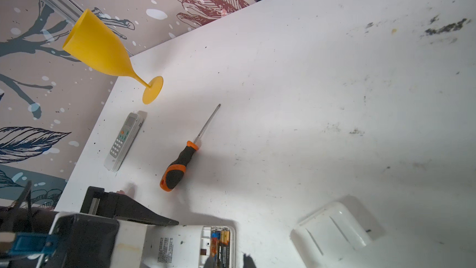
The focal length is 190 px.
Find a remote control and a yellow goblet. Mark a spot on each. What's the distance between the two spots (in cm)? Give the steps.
Remote control: at (128, 132), depth ≈ 41.7 cm
Yellow goblet: at (93, 43), depth ≈ 32.5 cm
Gap in the image plane ≈ 13.5 cm
Depth gap = 41.7 - 32.5 = 9.2 cm
Distance = sqrt(gap in the image plane^2 + depth gap^2) = sqrt(13.5^2 + 9.2^2) = 16.3 cm
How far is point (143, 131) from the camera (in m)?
0.412
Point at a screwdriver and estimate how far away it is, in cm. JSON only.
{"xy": [173, 174], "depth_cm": 27.4}
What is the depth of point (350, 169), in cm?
17.1
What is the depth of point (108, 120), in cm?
55.4
